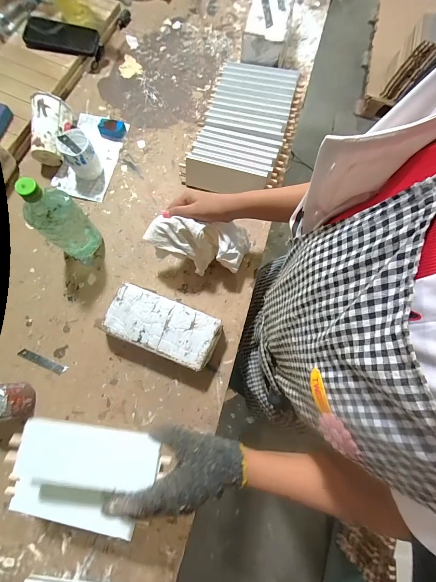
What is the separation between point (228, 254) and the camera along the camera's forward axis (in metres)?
0.51

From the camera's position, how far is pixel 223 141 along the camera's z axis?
0.61 metres

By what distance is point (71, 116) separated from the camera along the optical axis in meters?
0.67

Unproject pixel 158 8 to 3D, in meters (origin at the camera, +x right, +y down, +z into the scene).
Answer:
(-0.187, -0.893, 0.865)

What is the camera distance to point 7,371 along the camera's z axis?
0.54 m

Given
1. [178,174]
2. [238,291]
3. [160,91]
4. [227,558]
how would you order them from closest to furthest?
[238,291], [178,174], [160,91], [227,558]

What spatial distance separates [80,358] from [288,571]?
52.54 inches

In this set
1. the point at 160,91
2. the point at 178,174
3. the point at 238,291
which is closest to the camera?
the point at 238,291

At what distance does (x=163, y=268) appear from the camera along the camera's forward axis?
59.1cm

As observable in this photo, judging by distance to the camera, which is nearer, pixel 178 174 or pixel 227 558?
pixel 178 174

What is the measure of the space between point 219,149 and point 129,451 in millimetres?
588

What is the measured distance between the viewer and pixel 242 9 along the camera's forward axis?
2.782 ft

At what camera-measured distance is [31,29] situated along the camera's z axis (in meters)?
0.76

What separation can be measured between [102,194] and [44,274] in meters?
0.22

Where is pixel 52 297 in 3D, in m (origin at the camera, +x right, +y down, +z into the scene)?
(-0.350, 0.013, 0.577)

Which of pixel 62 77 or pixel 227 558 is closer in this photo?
pixel 62 77

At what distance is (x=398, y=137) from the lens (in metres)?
0.20

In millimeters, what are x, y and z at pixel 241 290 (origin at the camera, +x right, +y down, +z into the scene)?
(49, -2, 575)

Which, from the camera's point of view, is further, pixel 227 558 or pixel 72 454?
pixel 227 558

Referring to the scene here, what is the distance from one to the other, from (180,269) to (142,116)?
455 mm

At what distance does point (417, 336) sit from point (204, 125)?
0.62 metres

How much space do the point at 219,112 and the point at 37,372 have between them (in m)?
0.69

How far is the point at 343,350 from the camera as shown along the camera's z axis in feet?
0.75
